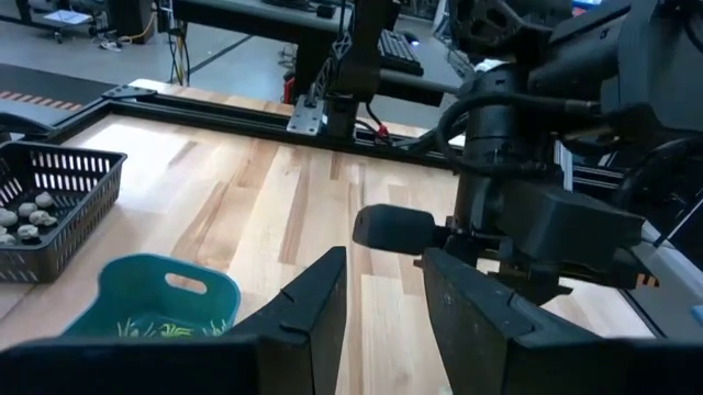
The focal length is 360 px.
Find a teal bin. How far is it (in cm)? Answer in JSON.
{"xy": [143, 307], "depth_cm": 27.4}
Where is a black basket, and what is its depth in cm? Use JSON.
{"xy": [74, 173], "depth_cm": 37.6}
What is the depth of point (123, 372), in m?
0.04
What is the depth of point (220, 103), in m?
0.65
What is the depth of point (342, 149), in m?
0.60
